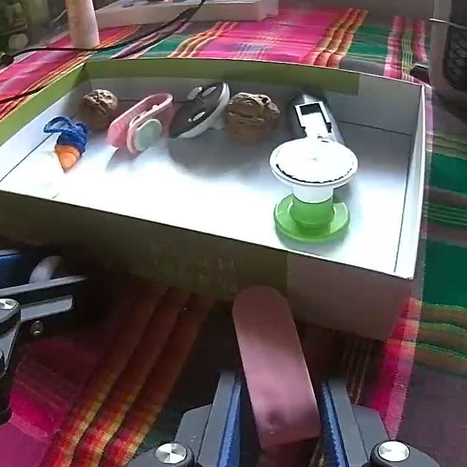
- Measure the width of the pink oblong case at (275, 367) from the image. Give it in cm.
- Approximately 1.8 cm.
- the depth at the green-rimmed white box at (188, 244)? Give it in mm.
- Approximately 128 mm.
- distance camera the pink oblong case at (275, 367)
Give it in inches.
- Approximately 4.3 in.
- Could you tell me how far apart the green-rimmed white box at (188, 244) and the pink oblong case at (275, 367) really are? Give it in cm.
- Approximately 5.0 cm.
